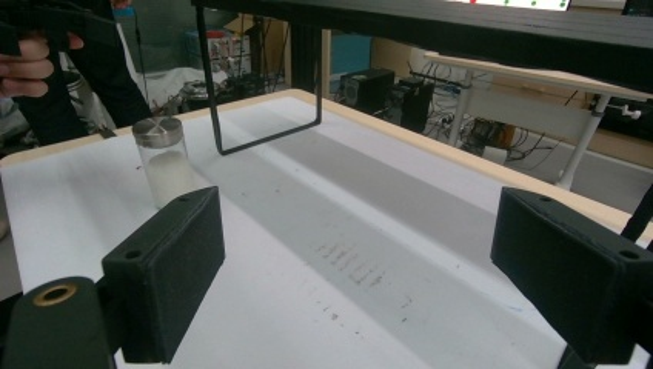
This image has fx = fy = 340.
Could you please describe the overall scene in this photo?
A white tabletop with a light wooden edge fills most of the view, with a glass jar with a metal lid standing on it and a black frame rising over it. Two dark gripper fingers reach in from the left and right. Behind the table is a cluttered room with cables, equipment and another table, and part of a person is visible at the upper left.

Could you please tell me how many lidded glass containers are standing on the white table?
There is one lidded glass container on the table.

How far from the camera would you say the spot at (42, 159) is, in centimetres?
43.6 cm.

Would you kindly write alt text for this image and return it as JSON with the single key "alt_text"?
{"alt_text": "View between two dark gripper fingers of a white table in a cluttered workspace."}

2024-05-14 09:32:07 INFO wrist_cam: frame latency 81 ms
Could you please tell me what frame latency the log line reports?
81 ms

